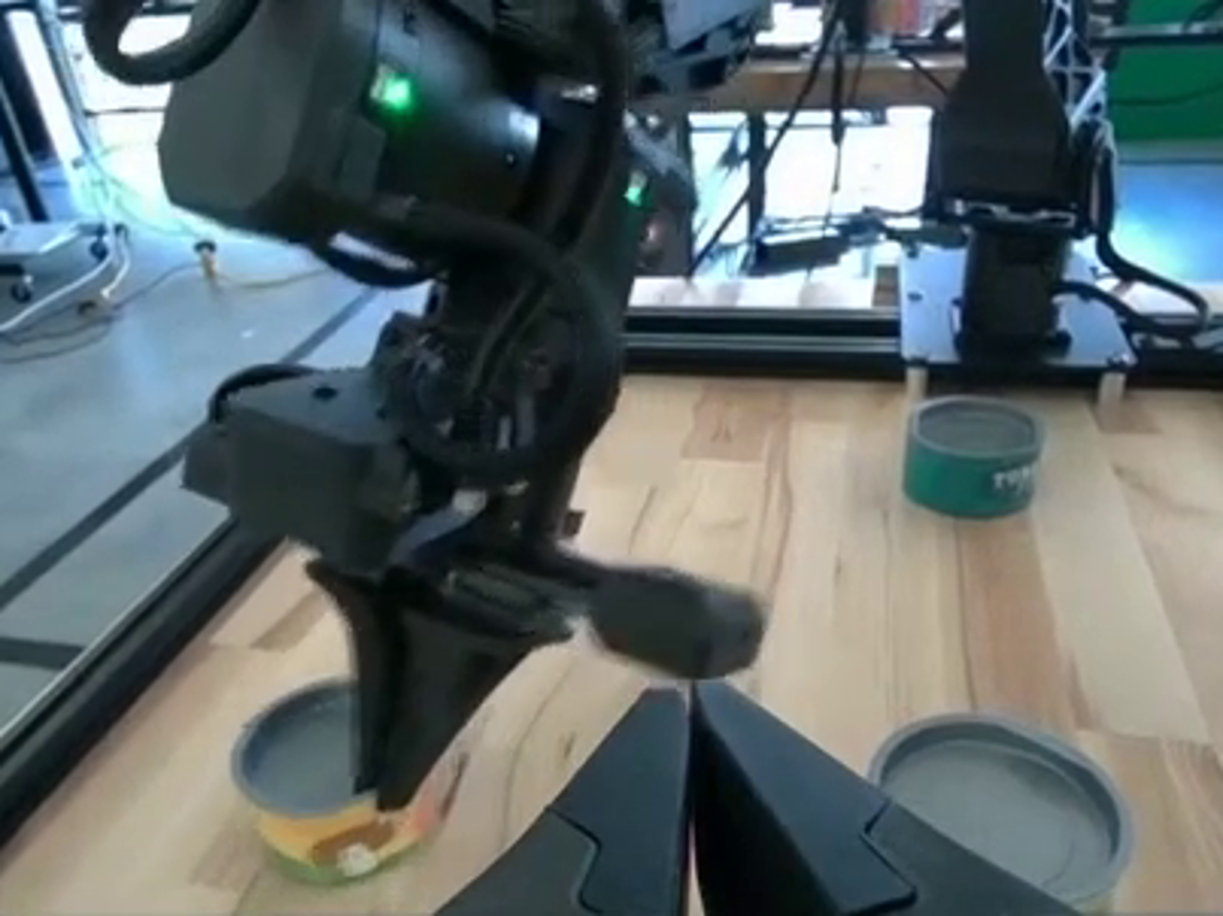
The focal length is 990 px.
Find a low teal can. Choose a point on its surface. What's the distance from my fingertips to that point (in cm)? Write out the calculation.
Where the fingertips would meet: pixel (680, 727), depth ≈ 11.0 cm
Low teal can: pixel (975, 450), depth ≈ 46.8 cm
Ahead = object depth - fingertip depth = 46.8 - 11.0 = 35.8 cm
Right of the fingertips ≈ 17.4 cm
Down from the fingertips ≈ -6.9 cm
Distance = sqrt(ahead^2 + right^2 + down^2) = sqrt(35.8^2 + 17.4^2 + (-6.9)^2) = 40.4 cm
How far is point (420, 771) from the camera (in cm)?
30.9
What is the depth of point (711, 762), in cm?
8.7
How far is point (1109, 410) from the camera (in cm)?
54.8
